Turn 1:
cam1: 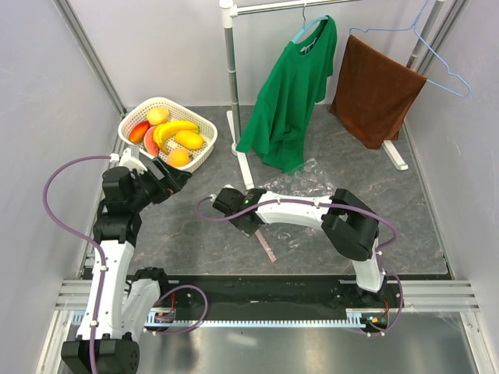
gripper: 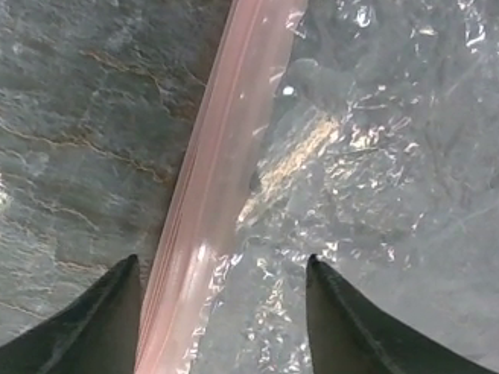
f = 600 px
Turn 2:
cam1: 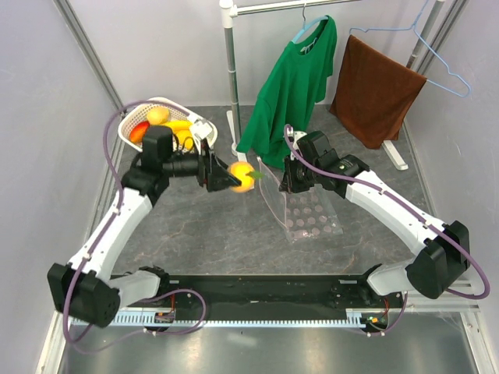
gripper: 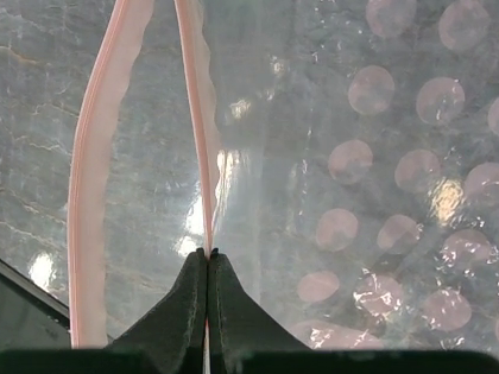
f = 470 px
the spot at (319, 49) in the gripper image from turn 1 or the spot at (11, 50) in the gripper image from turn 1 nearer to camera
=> the spot at (11, 50) in the gripper image from turn 1
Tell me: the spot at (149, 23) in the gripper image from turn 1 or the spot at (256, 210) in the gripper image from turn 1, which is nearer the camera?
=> the spot at (149, 23) in the gripper image from turn 1
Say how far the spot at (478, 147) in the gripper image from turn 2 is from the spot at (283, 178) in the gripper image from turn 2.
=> 117 mm
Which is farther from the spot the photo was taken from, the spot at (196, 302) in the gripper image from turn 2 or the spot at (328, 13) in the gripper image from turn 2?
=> the spot at (328, 13) in the gripper image from turn 2
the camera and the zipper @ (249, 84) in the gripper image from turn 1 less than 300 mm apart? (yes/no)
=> yes
